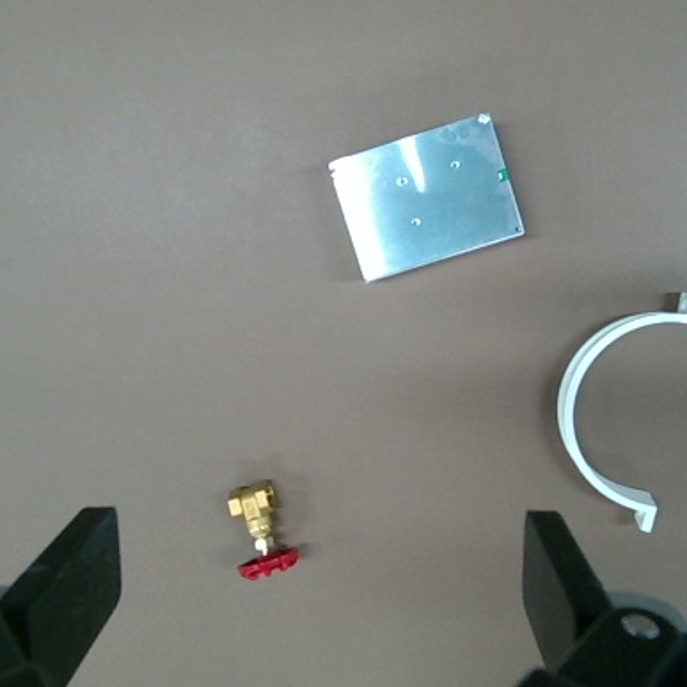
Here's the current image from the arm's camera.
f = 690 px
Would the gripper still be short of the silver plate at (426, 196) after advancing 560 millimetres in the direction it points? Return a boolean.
false

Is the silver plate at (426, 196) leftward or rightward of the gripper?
right

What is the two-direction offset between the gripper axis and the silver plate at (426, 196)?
58 millimetres to the right, 101 millimetres up

